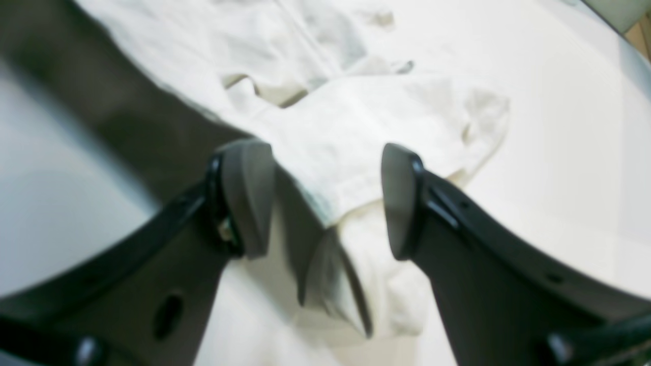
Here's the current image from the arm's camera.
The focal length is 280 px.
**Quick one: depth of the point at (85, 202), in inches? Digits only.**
6.6

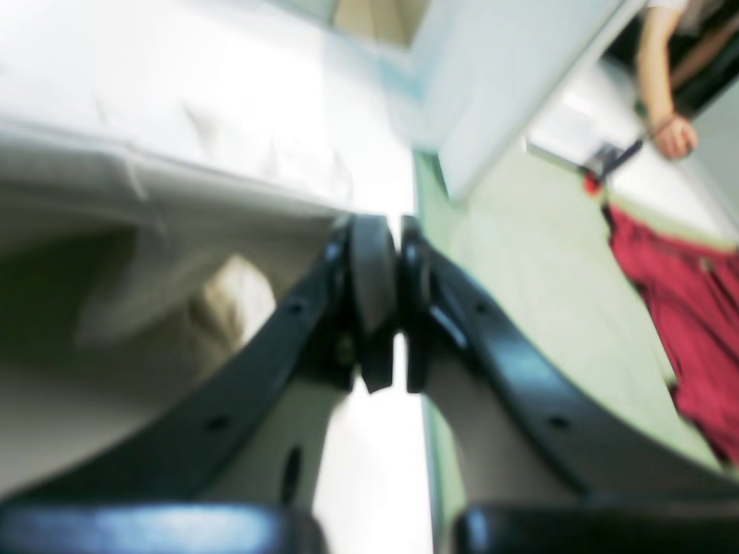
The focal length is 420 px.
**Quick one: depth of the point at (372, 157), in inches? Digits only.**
19.2

